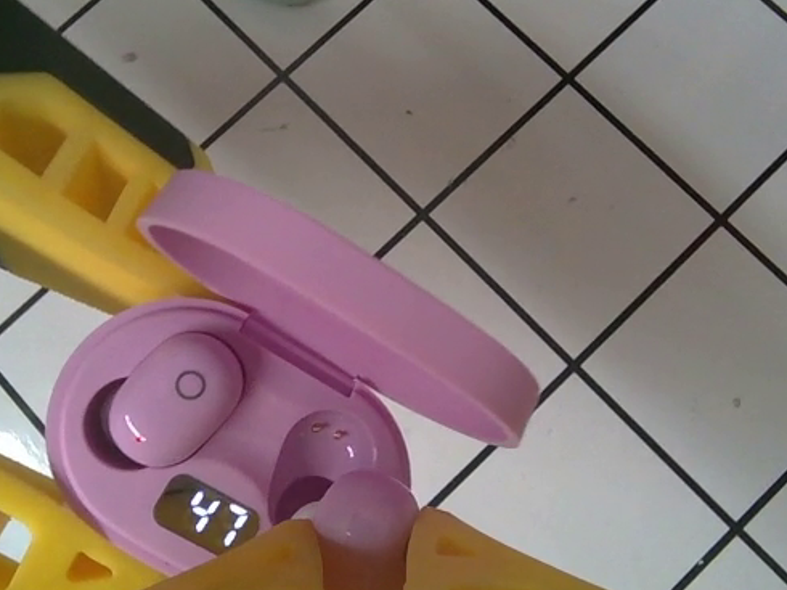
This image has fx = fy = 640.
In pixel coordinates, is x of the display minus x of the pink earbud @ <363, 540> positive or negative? Negative.
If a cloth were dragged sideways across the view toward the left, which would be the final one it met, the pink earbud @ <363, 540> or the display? The display.
